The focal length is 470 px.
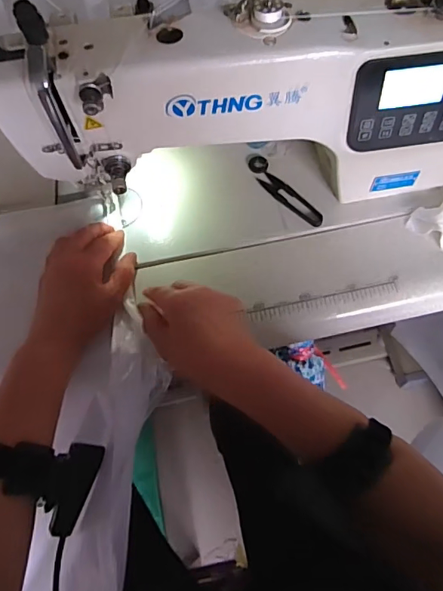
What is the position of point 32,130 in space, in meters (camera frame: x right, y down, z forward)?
(-0.159, -0.143, 0.394)

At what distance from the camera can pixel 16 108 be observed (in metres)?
0.373

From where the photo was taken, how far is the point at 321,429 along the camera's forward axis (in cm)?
40.1

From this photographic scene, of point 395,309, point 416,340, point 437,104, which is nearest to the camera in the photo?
point 437,104

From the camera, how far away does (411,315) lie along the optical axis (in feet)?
1.693

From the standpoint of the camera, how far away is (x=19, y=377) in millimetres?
449

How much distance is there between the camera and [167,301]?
1.436 feet

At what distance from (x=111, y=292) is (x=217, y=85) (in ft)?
0.773

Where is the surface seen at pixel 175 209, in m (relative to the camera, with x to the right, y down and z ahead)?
(-0.054, -0.109, 0.567)

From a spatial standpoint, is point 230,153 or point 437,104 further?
point 230,153

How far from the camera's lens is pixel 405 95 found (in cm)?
38.8

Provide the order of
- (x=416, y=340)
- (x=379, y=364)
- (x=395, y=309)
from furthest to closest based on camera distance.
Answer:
(x=379, y=364), (x=416, y=340), (x=395, y=309)

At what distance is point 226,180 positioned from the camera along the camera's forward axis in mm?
569

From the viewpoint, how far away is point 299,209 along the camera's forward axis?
0.549 m

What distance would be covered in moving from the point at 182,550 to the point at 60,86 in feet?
3.452

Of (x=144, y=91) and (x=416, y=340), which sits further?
(x=416, y=340)

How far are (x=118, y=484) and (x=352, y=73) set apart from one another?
408mm

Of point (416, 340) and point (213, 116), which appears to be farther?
point (416, 340)

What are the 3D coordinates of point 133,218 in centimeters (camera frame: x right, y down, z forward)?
(-10.4, -9.7, 56.5)

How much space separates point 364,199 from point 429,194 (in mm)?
87

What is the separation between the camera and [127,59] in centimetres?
34.7

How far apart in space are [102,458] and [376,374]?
2.989 feet

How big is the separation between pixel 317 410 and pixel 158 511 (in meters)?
0.885
